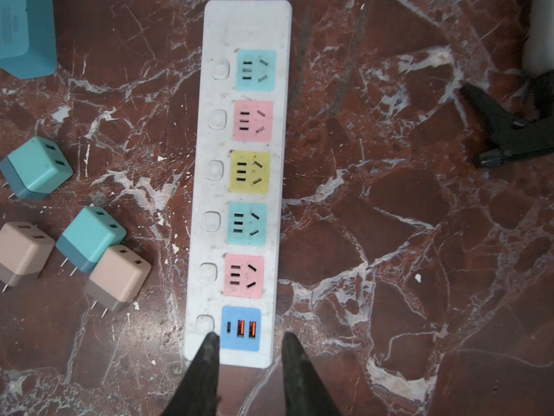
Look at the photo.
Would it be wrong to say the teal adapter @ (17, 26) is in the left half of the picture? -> No.
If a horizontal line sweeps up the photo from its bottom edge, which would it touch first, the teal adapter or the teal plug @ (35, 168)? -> The teal plug.
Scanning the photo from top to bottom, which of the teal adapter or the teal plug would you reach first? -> The teal adapter.
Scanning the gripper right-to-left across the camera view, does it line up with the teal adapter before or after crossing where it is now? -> After.
